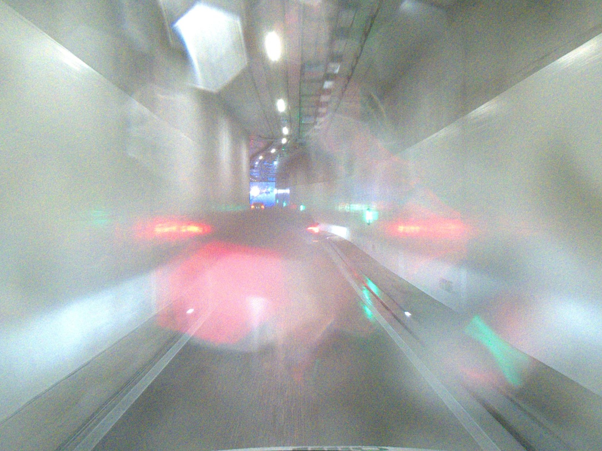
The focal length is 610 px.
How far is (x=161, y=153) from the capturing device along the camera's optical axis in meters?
9.85

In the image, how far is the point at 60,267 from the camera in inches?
214

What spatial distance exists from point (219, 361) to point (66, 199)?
2.36 metres

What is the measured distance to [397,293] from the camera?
40.7 feet

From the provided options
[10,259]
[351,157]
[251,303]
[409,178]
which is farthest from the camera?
[351,157]

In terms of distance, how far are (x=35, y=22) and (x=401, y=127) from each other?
37.0 ft

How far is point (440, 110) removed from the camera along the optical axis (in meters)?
11.3

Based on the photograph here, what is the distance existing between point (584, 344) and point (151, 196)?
613 centimetres

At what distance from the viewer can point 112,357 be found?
6.78 meters

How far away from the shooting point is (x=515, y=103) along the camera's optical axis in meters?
7.39

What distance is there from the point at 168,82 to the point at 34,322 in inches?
248

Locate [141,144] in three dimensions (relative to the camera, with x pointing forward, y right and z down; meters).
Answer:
(8.60, -2.25, -1.09)

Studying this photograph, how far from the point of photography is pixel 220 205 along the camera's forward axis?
17575mm

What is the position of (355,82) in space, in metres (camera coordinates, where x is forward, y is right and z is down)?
(16.21, 1.45, -3.65)

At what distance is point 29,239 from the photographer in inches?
193

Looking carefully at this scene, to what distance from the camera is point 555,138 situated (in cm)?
624

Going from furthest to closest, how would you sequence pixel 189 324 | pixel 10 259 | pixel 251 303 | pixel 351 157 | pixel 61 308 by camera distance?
pixel 351 157
pixel 251 303
pixel 189 324
pixel 61 308
pixel 10 259

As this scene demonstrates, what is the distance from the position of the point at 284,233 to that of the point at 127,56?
15.4 metres

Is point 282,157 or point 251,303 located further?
point 282,157

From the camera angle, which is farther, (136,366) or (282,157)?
(282,157)

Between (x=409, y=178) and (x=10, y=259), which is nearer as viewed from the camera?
(x=10, y=259)

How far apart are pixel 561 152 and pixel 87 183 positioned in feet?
15.9

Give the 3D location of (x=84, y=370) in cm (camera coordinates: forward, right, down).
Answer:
(647, -230, 146)
